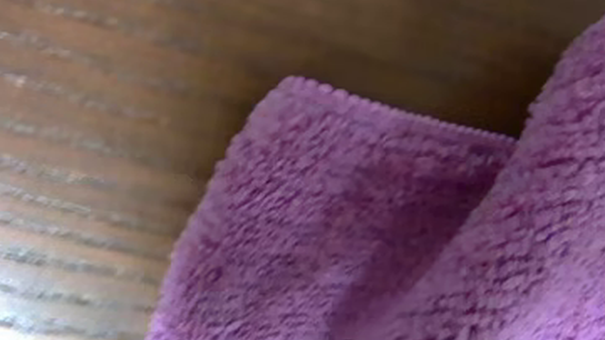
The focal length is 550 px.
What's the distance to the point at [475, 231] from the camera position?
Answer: 10.4 centimeters
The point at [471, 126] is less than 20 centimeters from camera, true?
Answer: yes
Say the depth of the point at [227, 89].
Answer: 11.6 centimeters
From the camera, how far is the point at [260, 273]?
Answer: 11.0 centimeters
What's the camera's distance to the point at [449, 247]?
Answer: 10.7 centimeters
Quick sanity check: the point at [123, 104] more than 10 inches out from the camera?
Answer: no
